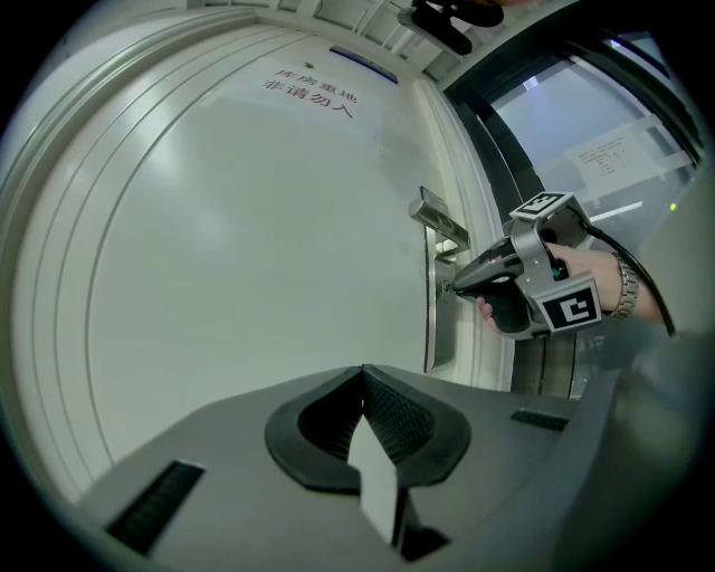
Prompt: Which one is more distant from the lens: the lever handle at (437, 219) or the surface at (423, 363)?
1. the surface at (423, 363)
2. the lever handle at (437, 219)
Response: 1

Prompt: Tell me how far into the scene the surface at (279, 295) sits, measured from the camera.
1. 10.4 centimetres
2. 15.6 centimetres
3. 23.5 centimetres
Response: 2

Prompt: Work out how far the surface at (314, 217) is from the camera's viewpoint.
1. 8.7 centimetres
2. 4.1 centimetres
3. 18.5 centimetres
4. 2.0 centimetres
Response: 3

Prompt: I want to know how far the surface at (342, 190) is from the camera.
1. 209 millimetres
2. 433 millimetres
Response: 1

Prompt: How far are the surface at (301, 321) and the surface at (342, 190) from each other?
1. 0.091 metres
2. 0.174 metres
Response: 2

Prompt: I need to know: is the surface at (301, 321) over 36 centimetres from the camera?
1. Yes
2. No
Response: 2

